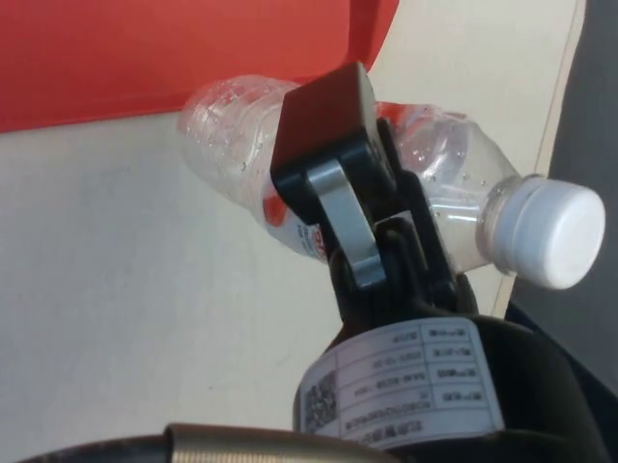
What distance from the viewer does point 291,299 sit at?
552mm

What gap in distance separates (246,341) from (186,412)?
0.303ft

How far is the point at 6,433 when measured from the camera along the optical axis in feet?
1.652

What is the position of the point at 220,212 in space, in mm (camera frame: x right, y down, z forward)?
(-74, -24, 480)

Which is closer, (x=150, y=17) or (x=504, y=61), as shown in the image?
(x=150, y=17)

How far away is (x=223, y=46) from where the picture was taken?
1.356ft

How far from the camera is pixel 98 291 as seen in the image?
0.473 m

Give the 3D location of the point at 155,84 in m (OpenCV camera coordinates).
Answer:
(-0.107, -0.109, 0.408)

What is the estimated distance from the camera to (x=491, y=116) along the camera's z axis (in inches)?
21.07

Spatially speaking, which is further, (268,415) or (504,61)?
(268,415)

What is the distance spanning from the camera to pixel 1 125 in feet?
1.240

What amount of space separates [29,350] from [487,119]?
437mm

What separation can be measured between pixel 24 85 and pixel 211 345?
0.272 meters

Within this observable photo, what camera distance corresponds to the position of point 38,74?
0.378 meters

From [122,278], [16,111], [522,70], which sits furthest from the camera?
[522,70]

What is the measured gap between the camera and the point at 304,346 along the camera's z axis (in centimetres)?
58.7

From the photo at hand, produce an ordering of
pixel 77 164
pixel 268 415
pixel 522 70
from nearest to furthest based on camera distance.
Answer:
pixel 77 164 < pixel 522 70 < pixel 268 415

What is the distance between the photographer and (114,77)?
396mm

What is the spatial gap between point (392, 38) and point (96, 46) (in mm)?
220

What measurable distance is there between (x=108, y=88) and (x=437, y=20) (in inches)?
10.14

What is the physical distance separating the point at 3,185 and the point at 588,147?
95.3cm

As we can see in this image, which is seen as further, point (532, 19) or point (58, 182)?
point (532, 19)

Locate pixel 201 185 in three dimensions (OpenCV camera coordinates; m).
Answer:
(-0.086, -0.044, 0.462)
